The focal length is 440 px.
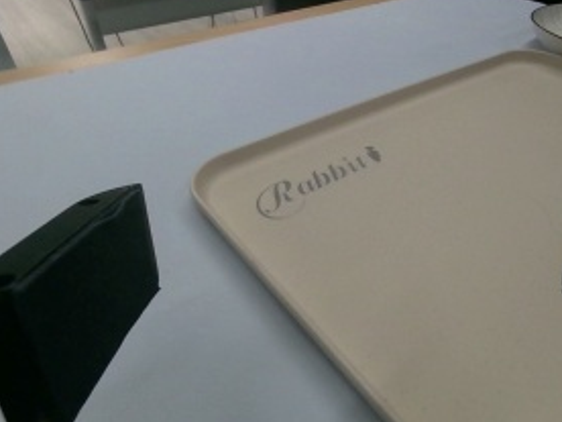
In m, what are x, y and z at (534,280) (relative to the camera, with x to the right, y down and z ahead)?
(0.128, 0.035, 0.209)

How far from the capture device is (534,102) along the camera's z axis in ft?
1.154

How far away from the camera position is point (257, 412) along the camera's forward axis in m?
0.173

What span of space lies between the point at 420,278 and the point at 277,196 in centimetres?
10.1

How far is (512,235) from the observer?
0.769 ft

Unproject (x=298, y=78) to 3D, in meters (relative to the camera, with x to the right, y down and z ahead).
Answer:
(0.017, -0.124, 0.415)

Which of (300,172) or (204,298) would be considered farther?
(300,172)

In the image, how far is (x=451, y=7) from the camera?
580 mm

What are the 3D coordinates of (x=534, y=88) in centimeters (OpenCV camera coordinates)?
(22.6, -10.9, 37.2)

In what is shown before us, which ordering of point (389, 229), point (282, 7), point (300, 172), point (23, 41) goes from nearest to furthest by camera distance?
point (389, 229) → point (300, 172) → point (282, 7) → point (23, 41)

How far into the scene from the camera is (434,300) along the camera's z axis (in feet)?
0.672

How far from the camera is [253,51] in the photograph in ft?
1.547

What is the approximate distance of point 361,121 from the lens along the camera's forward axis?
1.110 feet

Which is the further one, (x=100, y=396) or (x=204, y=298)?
(x=204, y=298)

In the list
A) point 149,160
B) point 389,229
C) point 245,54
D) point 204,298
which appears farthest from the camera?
point 245,54

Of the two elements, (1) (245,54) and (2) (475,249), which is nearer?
(2) (475,249)

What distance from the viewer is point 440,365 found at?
17.9cm

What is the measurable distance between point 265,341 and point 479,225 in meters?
0.138

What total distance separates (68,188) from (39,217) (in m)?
0.028

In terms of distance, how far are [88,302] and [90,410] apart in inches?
4.98

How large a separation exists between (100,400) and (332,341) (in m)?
0.096

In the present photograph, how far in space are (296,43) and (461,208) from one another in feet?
1.017

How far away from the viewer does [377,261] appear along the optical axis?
0.744 feet
